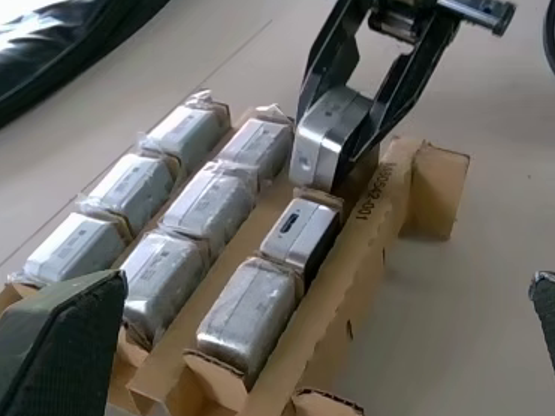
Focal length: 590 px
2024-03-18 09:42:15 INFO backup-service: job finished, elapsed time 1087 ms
- Need the farther of point column 196, row 398 and point column 304, row 190 from the camera.
- point column 304, row 190
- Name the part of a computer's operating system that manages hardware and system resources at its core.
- The kernel
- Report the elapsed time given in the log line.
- 1087 ms
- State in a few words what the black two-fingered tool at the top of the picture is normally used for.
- Gripping and moving objects
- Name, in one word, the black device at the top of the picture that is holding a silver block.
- Gripper
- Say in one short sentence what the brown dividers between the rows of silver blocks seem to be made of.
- They seem to be made of cardboard.
